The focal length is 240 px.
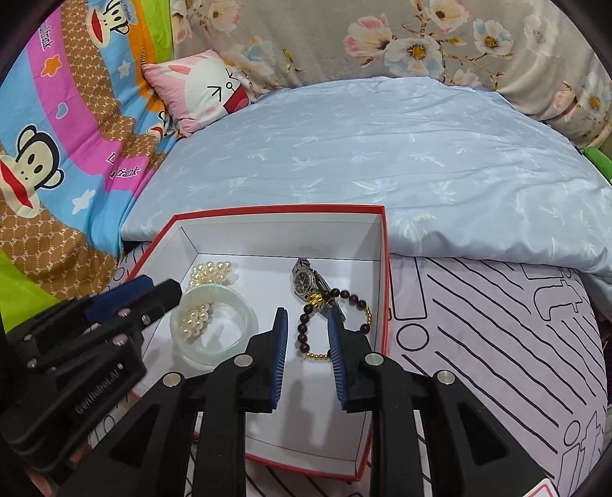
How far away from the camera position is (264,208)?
0.698ft

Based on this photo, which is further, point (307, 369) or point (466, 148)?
point (466, 148)

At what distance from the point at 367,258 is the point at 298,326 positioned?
0.302 feet

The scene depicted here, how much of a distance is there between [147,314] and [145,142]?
1.990 ft

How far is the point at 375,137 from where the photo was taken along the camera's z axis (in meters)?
0.347

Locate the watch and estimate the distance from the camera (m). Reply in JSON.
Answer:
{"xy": [306, 281], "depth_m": 0.205}

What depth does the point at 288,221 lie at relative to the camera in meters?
0.212

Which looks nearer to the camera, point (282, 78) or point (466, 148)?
point (466, 148)

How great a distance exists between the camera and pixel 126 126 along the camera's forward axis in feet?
1.414

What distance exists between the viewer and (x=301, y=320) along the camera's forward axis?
190mm

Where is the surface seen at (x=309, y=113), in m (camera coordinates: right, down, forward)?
(0.005, -0.360, 0.516)

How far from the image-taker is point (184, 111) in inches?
23.58

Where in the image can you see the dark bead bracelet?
[306, 333]

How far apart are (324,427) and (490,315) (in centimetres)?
16.2

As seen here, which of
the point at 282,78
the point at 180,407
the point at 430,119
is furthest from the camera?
the point at 282,78

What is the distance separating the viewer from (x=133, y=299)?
0.340 ft

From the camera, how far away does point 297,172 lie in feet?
0.990

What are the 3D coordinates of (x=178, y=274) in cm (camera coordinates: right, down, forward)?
(-15.3, 2.1, 25.2)

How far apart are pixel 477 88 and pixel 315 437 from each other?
1077 millimetres
